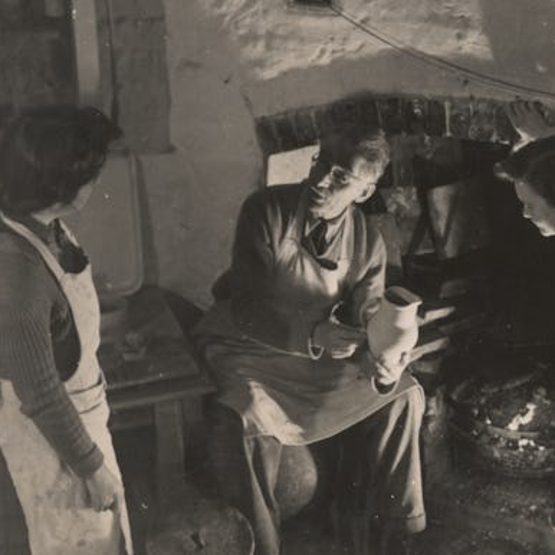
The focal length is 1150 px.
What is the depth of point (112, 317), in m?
2.766
